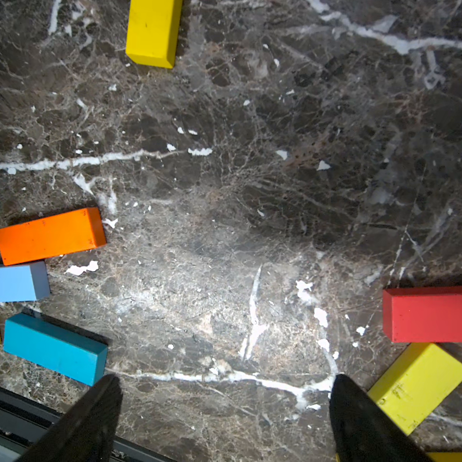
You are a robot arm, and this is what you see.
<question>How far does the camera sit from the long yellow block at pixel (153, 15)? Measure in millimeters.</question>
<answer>165 millimeters</answer>
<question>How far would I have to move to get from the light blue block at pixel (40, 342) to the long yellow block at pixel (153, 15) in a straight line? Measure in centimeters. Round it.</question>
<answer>25 centimeters</answer>
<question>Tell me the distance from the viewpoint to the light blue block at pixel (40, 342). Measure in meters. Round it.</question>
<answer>0.22 meters</answer>
